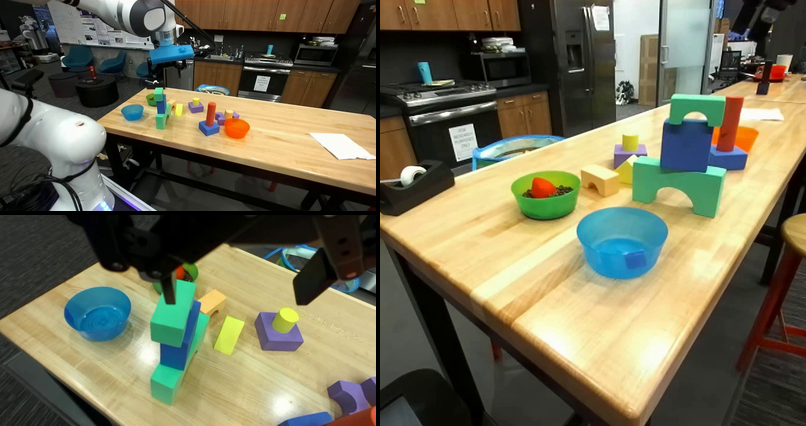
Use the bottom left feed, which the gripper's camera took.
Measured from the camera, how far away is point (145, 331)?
0.436 m
